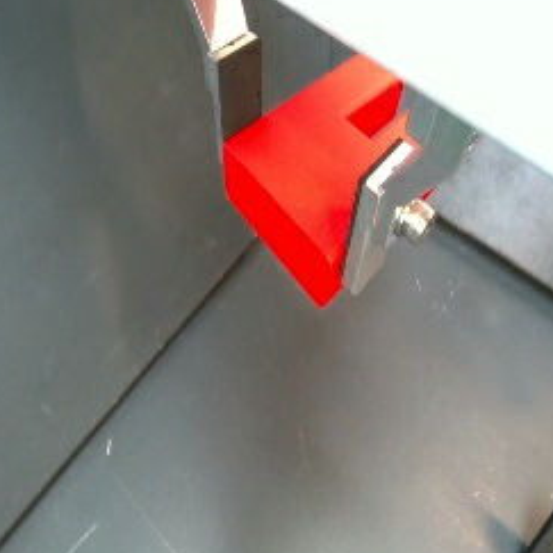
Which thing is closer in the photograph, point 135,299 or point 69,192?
point 69,192

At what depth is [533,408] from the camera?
0.224 metres

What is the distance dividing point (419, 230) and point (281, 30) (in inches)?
8.42

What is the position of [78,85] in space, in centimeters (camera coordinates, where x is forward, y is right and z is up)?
(18.3, -10.4, 7.5)

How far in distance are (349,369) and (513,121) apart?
176mm

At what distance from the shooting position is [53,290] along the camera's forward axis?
0.583 ft

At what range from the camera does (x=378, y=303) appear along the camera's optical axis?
0.824ft

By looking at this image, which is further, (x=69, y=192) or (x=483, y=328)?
(x=483, y=328)

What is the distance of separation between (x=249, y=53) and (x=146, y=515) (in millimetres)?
174

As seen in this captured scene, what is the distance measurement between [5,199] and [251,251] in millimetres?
148

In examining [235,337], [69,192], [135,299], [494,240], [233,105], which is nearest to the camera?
[233,105]

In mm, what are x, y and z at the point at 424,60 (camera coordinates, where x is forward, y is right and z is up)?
(71, 30, 32)

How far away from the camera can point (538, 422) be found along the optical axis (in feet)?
0.725

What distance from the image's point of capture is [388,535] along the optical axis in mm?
186

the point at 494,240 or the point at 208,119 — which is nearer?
the point at 208,119

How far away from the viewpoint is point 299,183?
0.146 metres

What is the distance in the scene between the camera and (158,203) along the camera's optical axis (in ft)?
0.695

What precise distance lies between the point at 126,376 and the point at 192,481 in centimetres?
5.8

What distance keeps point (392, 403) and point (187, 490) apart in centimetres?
12.5

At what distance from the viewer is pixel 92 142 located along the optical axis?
188 millimetres

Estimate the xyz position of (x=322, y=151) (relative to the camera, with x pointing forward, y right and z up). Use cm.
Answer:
(15.5, 2.0, 4.1)

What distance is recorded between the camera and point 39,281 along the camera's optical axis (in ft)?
0.570

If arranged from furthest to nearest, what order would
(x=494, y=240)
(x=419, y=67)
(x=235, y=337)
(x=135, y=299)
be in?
1. (x=494, y=240)
2. (x=235, y=337)
3. (x=135, y=299)
4. (x=419, y=67)
